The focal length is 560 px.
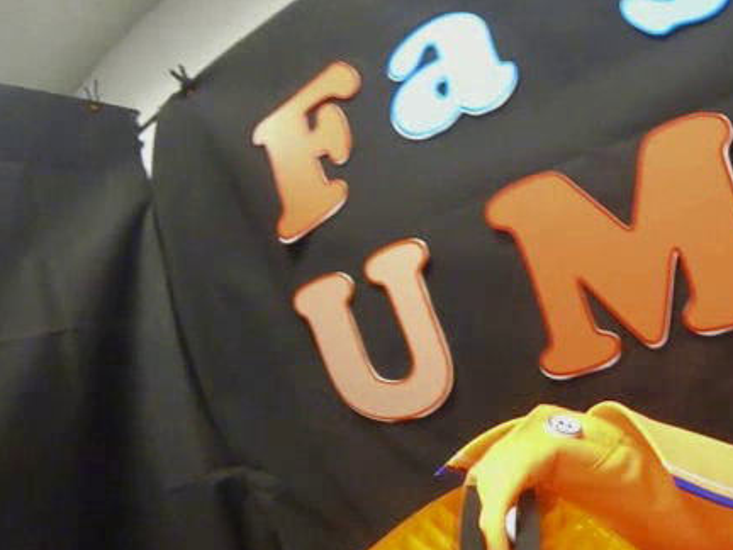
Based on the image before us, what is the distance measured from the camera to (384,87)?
98.5cm

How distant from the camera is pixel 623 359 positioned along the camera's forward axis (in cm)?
68.2

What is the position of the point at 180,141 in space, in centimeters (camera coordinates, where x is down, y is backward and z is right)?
(-39.3, -139.5, -51.0)

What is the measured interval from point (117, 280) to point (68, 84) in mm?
2834

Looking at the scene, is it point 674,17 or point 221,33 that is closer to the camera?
point 674,17

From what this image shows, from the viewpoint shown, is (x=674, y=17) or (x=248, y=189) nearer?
(x=674, y=17)

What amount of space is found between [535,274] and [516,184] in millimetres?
156

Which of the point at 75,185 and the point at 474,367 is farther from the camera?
the point at 75,185

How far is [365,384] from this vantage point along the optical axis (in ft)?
3.19

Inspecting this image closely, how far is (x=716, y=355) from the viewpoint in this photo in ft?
1.98

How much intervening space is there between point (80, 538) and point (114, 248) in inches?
28.84

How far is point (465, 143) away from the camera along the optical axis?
2.817 ft

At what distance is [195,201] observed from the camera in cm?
131.1

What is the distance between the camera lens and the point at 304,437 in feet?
3.60

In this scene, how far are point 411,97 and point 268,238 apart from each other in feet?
1.47

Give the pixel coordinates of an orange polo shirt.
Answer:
[664, 498]

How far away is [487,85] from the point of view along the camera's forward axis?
0.84m

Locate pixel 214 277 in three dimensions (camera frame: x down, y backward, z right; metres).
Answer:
(0.008, -1.236, -0.348)
